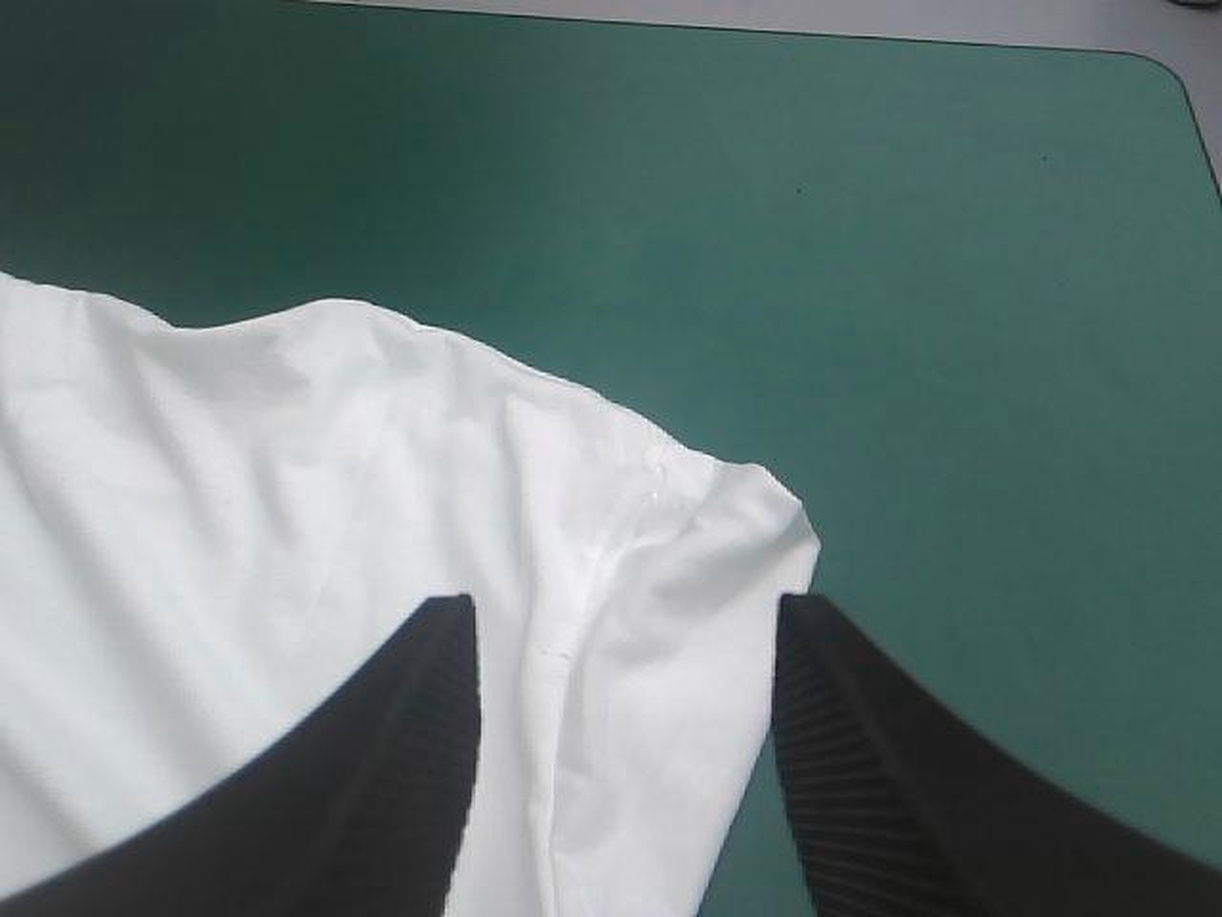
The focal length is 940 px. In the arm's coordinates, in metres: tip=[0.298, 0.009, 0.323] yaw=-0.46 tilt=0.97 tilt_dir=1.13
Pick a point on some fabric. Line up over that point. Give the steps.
Fabric: pixel (235, 497)
Going straight down, the gripper lands at: (621, 915)
Offset right in the image ~ -0.166 m
Offset up in the image ~ 0.157 m
Image right, in the arm's axes = (cos(yaw), sin(yaw)) = (cos(-0.46), sin(-0.46)) = (0.896, -0.444)
Image up, in the arm's axes = (-sin(yaw), cos(yaw)) = (0.444, 0.896)
Move = offset right * image right + offset up * image up = -0.166 * (0.896, -0.444) + 0.157 * (0.444, 0.896) = (-0.079, 0.214) m
Goal = tip + move = (0.298, 0.009) + (-0.079, 0.214) = (0.219, 0.223) m
Length of the move = sqrt((-0.079)**2 + 0.214**2) = 0.228 m
Lined up before the move (within 0.02 m)? 0.228 >= 0.02, so no
